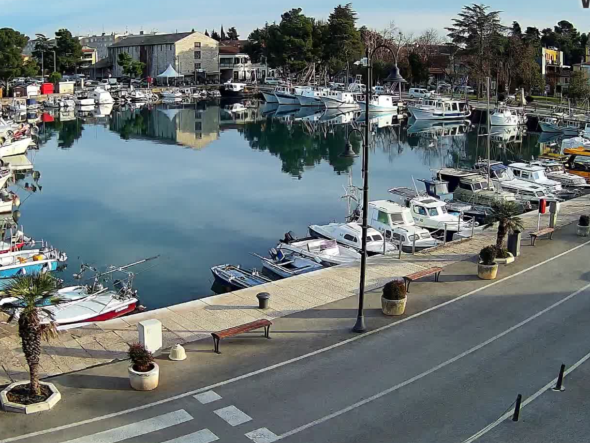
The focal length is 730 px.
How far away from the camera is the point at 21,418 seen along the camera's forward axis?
14.0m

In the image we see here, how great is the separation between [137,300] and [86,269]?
7387 millimetres

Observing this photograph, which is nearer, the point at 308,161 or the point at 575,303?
the point at 575,303

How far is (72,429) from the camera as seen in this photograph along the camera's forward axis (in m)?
13.6

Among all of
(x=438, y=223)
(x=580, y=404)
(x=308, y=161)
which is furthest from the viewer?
(x=308, y=161)

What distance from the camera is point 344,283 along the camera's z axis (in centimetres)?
2362

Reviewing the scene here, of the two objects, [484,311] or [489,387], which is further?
[484,311]

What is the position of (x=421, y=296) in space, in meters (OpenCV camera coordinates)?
(3.84, 2.26, 22.35)

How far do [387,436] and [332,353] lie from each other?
13.5 ft

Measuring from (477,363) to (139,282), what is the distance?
59.4 feet

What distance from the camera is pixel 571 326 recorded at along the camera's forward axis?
787 inches

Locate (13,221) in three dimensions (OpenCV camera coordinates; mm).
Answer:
(-15792, -26, 39740)

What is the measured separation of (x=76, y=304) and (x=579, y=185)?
3545cm

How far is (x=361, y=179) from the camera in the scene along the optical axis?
59153mm

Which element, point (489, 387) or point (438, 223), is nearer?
point (489, 387)

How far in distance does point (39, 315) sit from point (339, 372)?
7.52m

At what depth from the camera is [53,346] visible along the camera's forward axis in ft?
58.1

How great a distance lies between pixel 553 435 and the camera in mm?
14061

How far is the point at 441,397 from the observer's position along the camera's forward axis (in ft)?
51.0

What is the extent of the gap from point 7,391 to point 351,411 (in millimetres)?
7101

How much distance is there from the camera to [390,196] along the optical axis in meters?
53.6

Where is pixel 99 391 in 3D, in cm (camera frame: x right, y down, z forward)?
(-419, 364, 1528)

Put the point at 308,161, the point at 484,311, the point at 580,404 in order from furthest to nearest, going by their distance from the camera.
1. the point at 308,161
2. the point at 484,311
3. the point at 580,404
